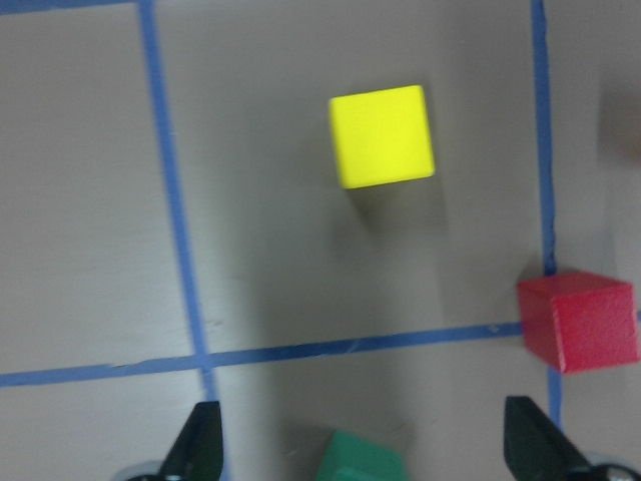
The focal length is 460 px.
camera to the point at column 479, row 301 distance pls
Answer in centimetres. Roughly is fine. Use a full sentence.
The range from the camera to the point at column 479, row 301 is 32 centimeters.
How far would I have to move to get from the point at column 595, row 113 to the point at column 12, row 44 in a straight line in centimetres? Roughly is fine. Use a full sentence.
The point at column 595, row 113 and the point at column 12, row 44 are 37 centimeters apart.
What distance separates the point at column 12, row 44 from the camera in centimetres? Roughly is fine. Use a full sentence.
The z-distance from the camera to the point at column 12, row 44 is 29 centimeters.
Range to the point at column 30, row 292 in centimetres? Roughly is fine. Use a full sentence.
In camera coordinates, the point at column 30, row 292 has a depth of 31 centimeters.
